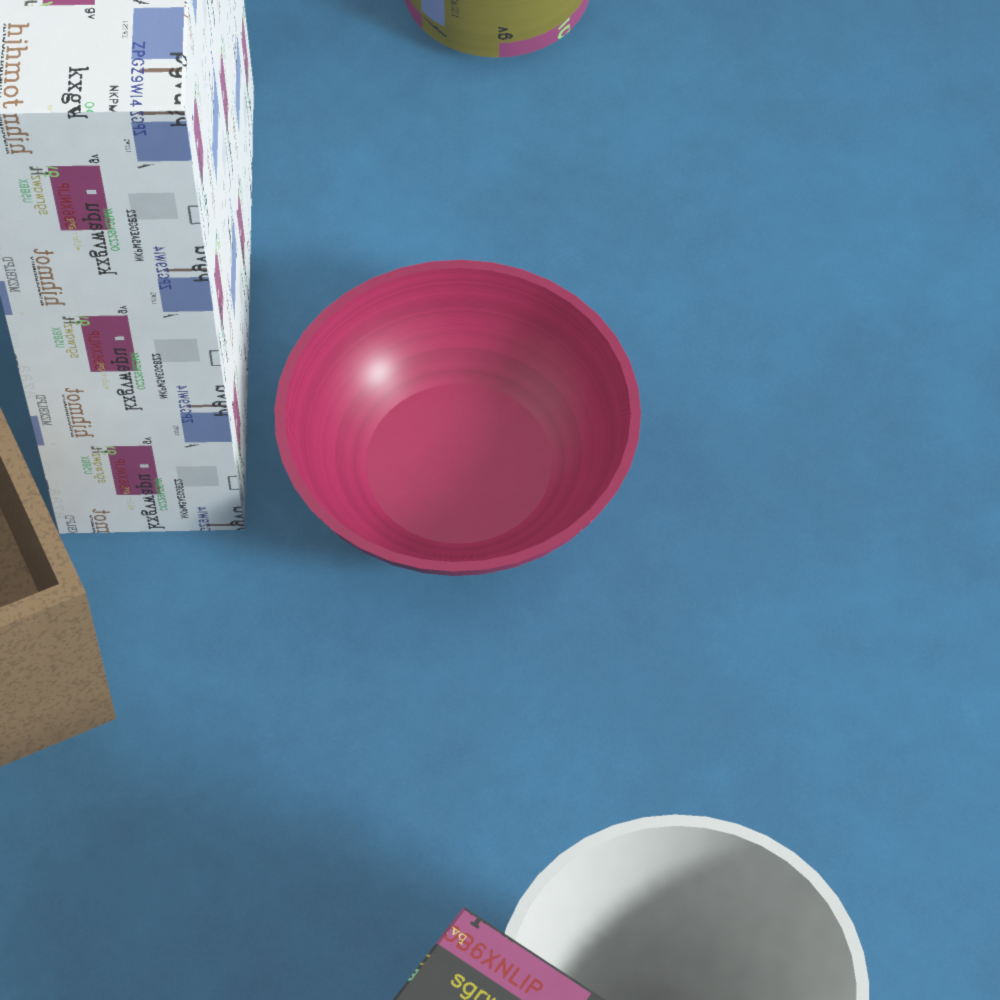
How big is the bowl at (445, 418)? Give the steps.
True size ~ 10.5 cm
Opposite edges: (275, 418), (640, 418)
Apparent size = 640 - 275 = 365 px
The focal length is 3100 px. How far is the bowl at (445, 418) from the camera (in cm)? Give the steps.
Depth = focal length * true size / apparent size = 3100 * 10.5 / 365 = 89.2 cm
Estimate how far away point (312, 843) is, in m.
0.86
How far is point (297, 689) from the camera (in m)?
0.88
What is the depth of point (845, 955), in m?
0.75
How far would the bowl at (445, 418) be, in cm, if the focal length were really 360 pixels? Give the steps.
Depth = focal length * true size / apparent size = 360 * 10.5 / 365 = 10.4 cm
